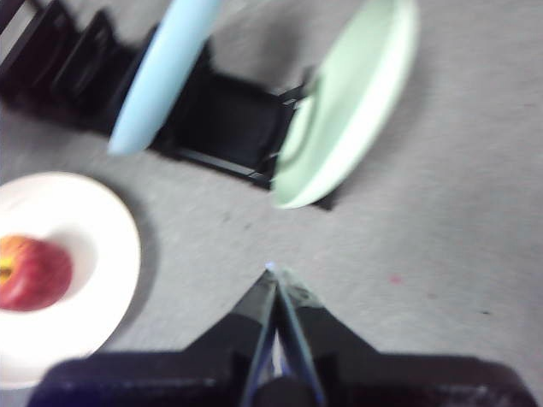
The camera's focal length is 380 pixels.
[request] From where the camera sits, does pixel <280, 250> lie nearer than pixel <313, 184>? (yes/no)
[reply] No.
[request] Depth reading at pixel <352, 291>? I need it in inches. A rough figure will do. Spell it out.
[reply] Fifteen inches.
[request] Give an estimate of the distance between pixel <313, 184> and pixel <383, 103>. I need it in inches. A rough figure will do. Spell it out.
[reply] Three inches.
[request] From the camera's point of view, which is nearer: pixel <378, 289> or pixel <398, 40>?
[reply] Pixel <398, 40>.
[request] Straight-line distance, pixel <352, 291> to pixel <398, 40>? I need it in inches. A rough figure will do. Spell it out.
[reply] Nine inches.
